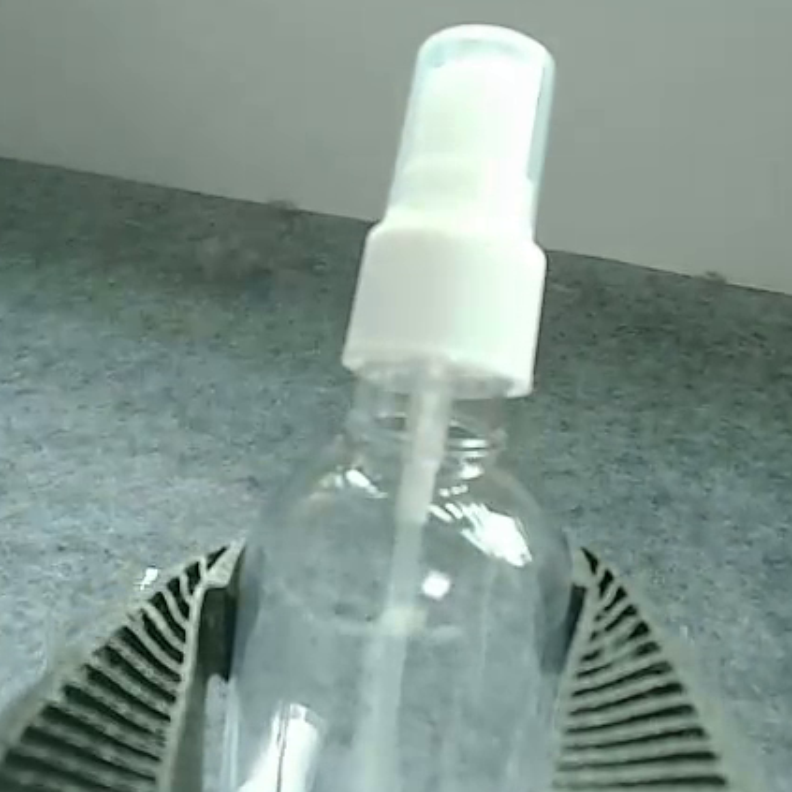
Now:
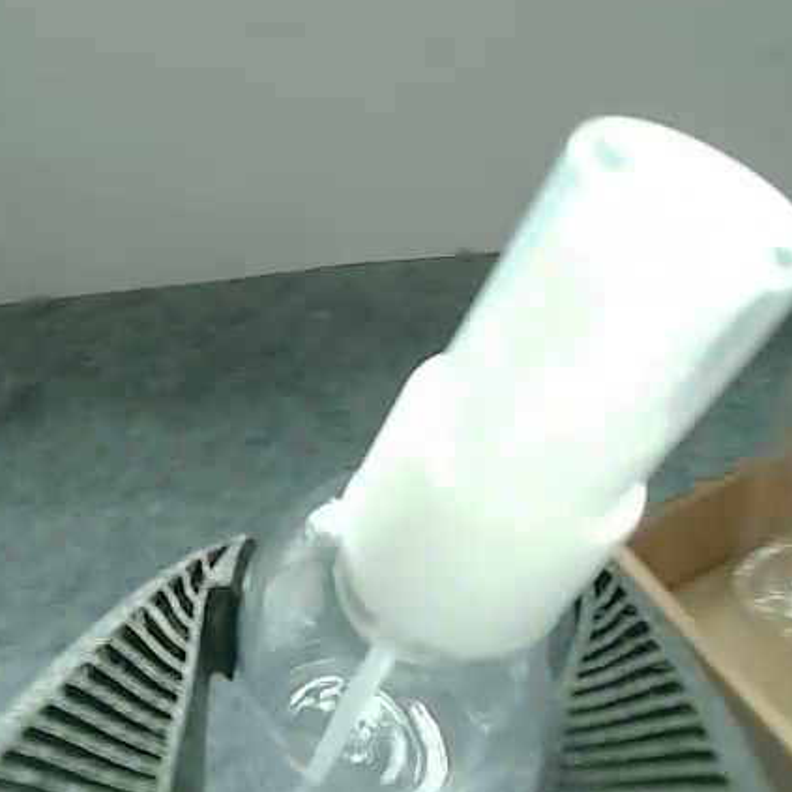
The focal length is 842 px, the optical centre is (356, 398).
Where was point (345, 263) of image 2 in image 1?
[587, 253]
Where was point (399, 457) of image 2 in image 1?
moved
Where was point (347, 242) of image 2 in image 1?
[597, 233]
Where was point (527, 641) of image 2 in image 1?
moved
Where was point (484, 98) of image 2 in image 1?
out of view
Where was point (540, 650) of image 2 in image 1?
moved
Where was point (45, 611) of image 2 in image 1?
[245, 447]
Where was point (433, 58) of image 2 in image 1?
[759, 73]
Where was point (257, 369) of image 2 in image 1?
hidden
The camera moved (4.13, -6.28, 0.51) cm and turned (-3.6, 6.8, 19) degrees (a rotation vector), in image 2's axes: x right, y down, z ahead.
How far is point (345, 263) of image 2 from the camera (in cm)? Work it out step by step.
Match in image 1: (587, 253)
Lens distortion: small
Corrected for the turn = (587, 253) rotated by (3.6, -6.8, -19) degrees = (419, 151)
Shift in y = 151 - 263 = -112 px
Pixels from centre = 151 - 398 = -247 px
Depth = (focal length * move down - pixels from centre * move ahead) / shift = (842 * (-6.28) - (-247) * 0.51) / (-112) = (-5287.76 - (-125.97)) / (-112) = -5161.79 / (-112) = 46.1 cm
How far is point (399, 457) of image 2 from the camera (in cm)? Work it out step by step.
Match in image 1: it moved, so can't triangulate
Estimated depth: about 9.7 cm
